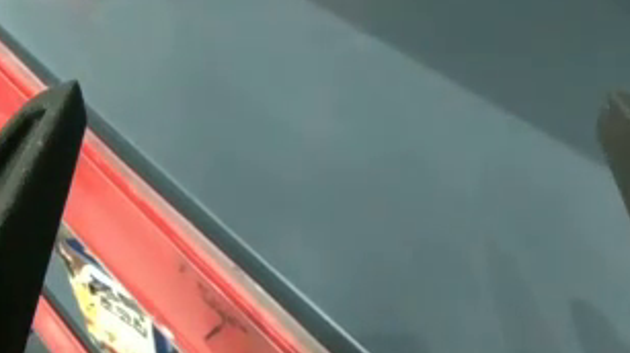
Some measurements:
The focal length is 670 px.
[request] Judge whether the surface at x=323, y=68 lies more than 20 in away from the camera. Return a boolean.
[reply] false
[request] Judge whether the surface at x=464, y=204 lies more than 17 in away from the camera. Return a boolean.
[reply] false
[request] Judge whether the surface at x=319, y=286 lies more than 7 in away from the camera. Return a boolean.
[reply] true
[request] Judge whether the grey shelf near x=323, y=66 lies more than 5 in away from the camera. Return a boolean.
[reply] true
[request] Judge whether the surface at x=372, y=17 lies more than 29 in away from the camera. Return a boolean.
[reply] false
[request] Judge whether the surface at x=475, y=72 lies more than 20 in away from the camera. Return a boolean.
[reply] false
